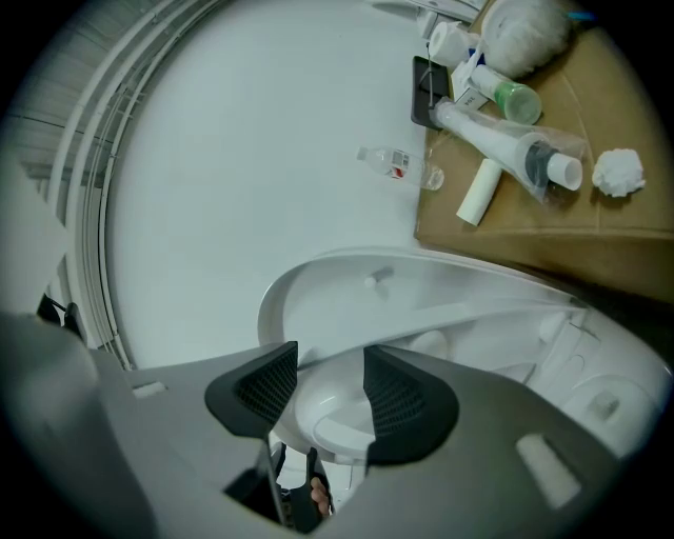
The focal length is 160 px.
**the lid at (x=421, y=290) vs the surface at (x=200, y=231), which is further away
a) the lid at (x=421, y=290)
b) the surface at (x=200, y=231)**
b) the surface at (x=200, y=231)

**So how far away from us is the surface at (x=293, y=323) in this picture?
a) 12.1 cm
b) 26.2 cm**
b) 26.2 cm

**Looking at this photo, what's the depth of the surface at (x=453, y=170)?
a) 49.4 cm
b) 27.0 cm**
b) 27.0 cm

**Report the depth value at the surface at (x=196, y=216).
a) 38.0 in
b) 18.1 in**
b) 18.1 in

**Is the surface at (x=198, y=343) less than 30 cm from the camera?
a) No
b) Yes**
a) No

